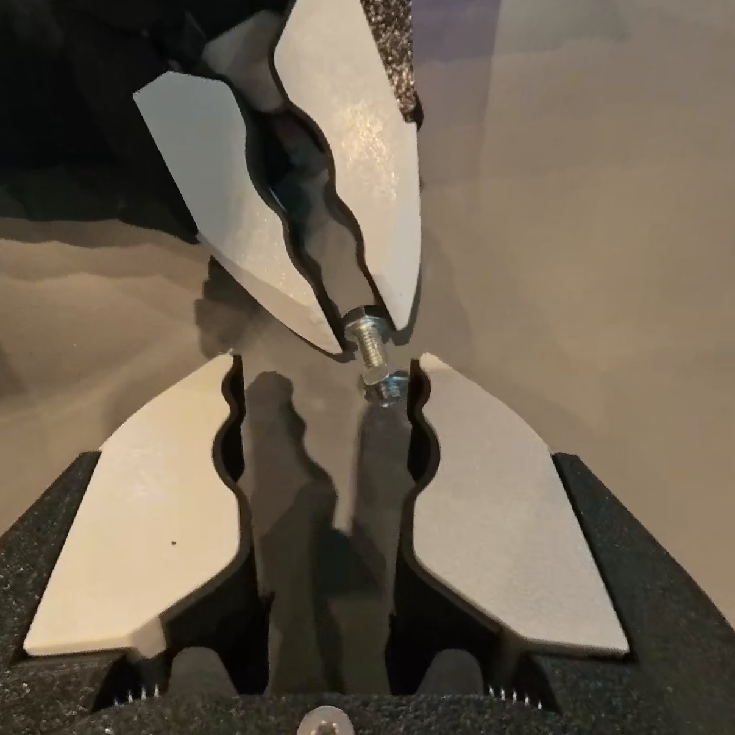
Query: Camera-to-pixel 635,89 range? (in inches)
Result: Roughly 10.0 inches from the viewpoint.
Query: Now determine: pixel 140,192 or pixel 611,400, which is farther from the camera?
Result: I think pixel 140,192.
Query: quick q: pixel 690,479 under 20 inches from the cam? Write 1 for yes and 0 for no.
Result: 1
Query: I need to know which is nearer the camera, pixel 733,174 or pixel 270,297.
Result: Pretty sure it's pixel 270,297.
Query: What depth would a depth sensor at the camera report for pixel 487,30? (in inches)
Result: It's about 10.8 inches away.
